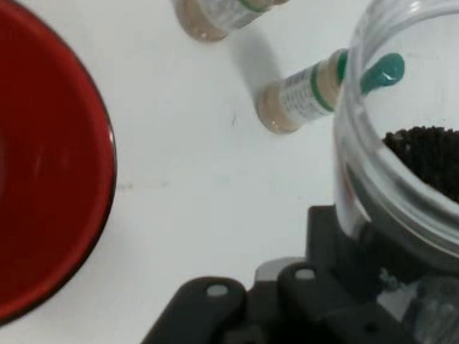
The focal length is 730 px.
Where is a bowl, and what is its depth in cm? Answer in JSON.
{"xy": [27, 138], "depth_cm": 35.4}
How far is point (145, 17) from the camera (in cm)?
44.9
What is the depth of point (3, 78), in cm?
34.6
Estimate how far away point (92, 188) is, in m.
0.34
